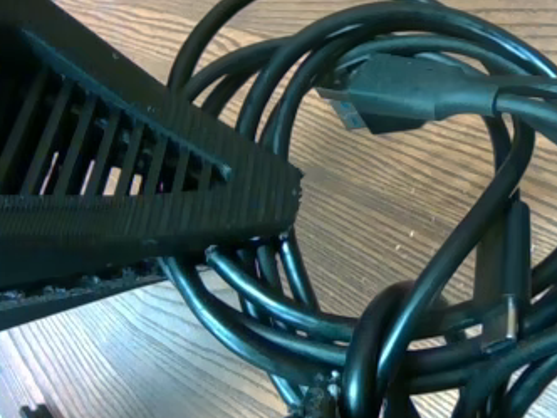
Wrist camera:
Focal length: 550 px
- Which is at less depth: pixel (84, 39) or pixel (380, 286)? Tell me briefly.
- Pixel (84, 39), it seems.
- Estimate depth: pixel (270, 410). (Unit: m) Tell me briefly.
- The depth is 0.328 m.
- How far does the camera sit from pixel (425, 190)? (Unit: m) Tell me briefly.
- Around 0.276 m.
